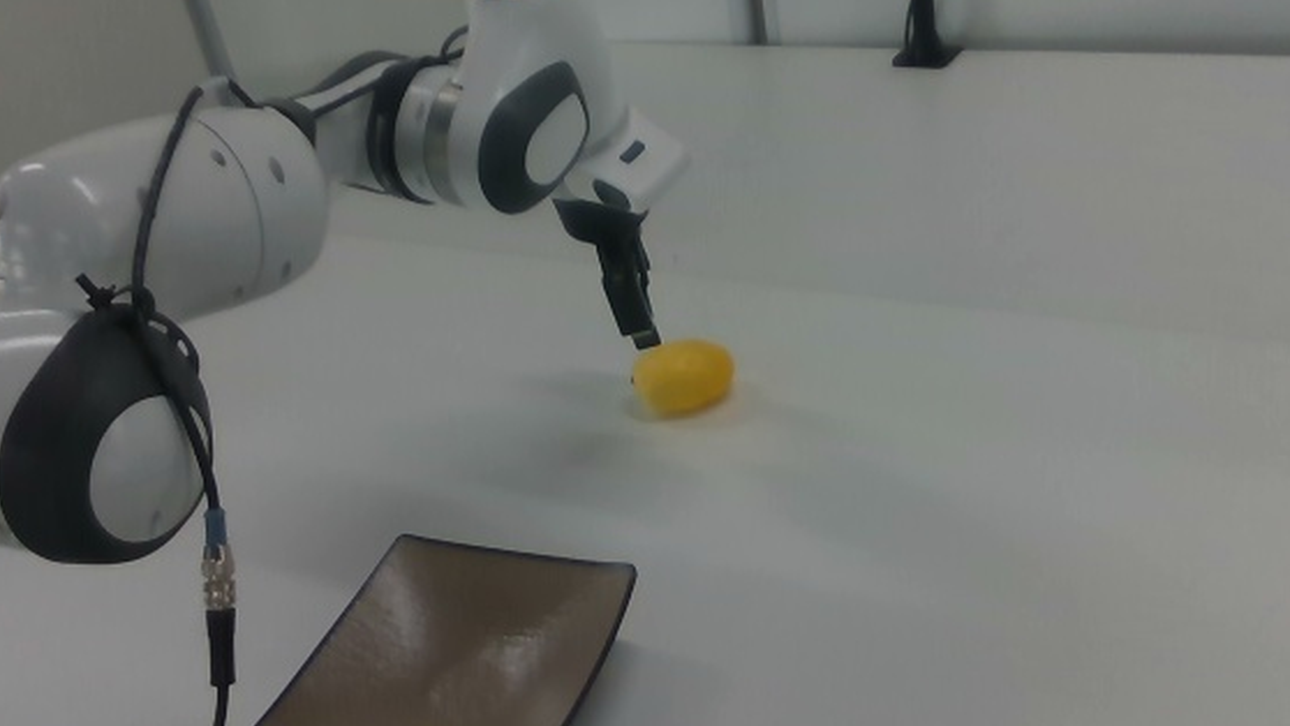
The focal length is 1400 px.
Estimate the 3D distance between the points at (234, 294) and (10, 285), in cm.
11.3
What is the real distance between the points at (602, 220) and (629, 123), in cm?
8.3
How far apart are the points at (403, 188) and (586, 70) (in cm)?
15.2
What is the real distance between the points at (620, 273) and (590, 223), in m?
0.046
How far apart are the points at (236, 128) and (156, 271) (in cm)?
9.9
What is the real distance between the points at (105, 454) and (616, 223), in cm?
54.3
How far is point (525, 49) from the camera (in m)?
0.941
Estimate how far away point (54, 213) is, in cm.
66.5
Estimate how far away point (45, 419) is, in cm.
61.0
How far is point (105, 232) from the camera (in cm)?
67.1
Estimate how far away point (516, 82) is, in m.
0.935
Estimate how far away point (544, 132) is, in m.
0.940
